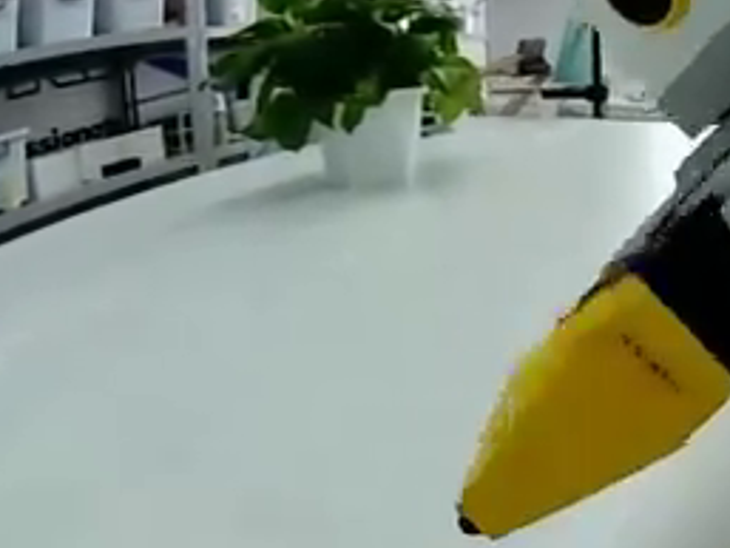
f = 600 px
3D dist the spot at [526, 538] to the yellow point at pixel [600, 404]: 107 mm
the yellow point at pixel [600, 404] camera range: 80 mm
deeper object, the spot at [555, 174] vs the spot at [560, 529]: The spot at [555, 174]
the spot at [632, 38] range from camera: 147 mm
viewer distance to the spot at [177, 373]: 321 mm
